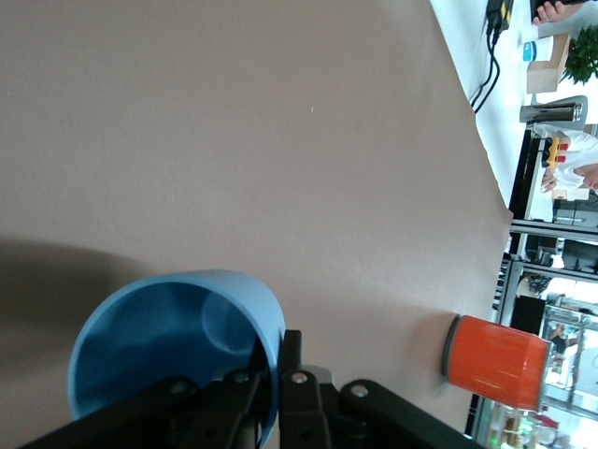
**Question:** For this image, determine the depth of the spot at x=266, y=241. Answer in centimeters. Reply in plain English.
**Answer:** In camera coordinates, the spot at x=266, y=241 has a depth of 34.2 centimeters.

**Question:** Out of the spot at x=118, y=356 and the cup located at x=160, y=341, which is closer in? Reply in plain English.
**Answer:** Between the cup located at x=160, y=341 and the spot at x=118, y=356, the nearer to the camera turns out to be the spot at x=118, y=356.

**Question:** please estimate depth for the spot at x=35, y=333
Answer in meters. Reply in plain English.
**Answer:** The camera sees the spot at x=35, y=333 at a depth of 0.204 meters.

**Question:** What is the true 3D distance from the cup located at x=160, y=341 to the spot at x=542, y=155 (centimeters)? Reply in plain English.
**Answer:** Straight-line distance, the cup located at x=160, y=341 to the spot at x=542, y=155: 231.1 centimeters.

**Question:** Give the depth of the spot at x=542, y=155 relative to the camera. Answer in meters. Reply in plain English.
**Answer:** From where the picture was taken, the spot at x=542, y=155 is about 1.967 meters away.

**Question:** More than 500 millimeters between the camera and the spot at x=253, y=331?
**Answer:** No.

